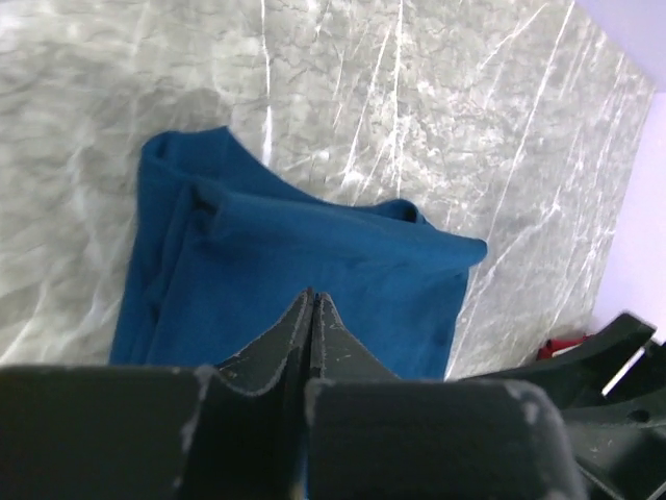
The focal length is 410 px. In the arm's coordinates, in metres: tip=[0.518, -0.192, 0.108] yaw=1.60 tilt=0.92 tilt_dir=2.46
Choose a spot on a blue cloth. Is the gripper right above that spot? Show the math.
Blue cloth: at (230, 244)
Going straight down, the gripper lands at: (227, 262)
Error right in the picture ≈ 0.001 m
Error up in the picture ≈ 0.010 m
Picture right, in the arm's axes = (cos(yaw), sin(yaw)) = (cos(1.60), sin(1.60)) = (-0.029, 1.000)
Picture up, in the arm's axes = (-sin(yaw), cos(yaw)) = (-1.000, -0.029)
Move = error right × picture right + error up × picture up = 0.001 × (-0.029, 1.000) + 0.010 × (-1.000, -0.029) = (-0.010, 0.001) m
New position = tip + move = (0.518, -0.192) + (-0.010, 0.001) = (0.508, -0.191) m
Length of the move = √((-0.010)² + 0.001²) = 0.010 m
Lined up (within 0.02 m)? 0.010 < 0.02, so yes
